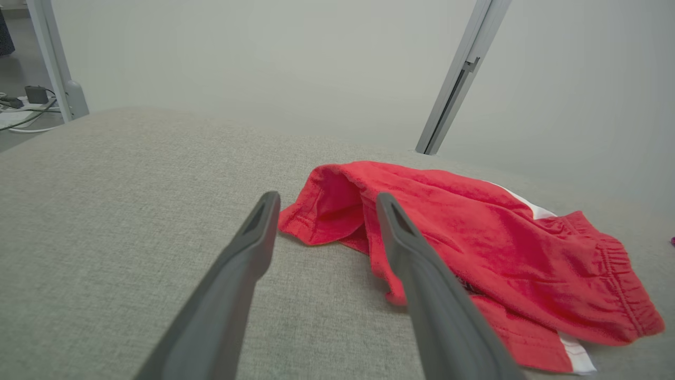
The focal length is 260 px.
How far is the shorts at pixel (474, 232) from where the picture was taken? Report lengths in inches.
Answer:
7.8 in
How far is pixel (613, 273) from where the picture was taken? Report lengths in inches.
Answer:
6.6 in
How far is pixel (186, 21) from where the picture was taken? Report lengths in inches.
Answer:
22.9 in
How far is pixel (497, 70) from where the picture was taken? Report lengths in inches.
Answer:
23.6 in
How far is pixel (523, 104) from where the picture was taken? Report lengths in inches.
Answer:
25.1 in
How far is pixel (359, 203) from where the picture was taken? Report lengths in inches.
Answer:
8.0 in
